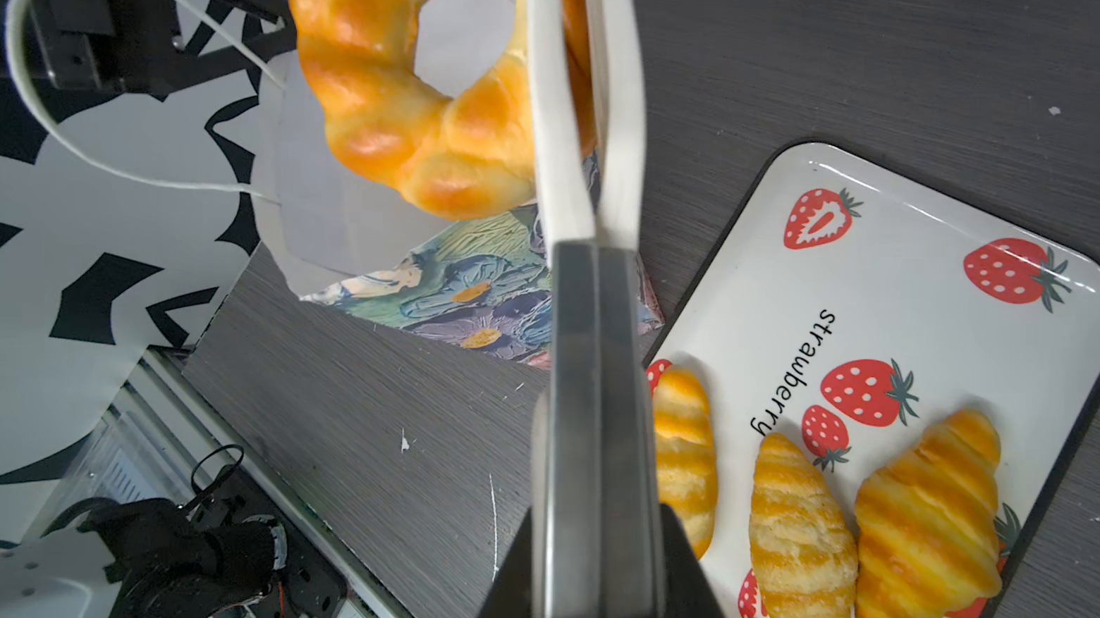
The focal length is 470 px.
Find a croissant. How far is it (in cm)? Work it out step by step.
Position in the image: (802, 546)
Edge pixels: (751, 553), (856, 553)
Size in the image = 856 − 751 = 105 px
Physical size ≈ 6.6 cm
Distance from the camera = focal length × physical size / size in the image = 470 × 6.6 / 105 = 29.5 cm
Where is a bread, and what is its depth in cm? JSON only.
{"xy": [929, 499], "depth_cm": 29.7}
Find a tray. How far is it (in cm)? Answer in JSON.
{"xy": [878, 285], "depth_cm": 37.8}
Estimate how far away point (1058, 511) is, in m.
0.314
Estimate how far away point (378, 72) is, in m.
0.124
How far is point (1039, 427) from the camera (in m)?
0.324
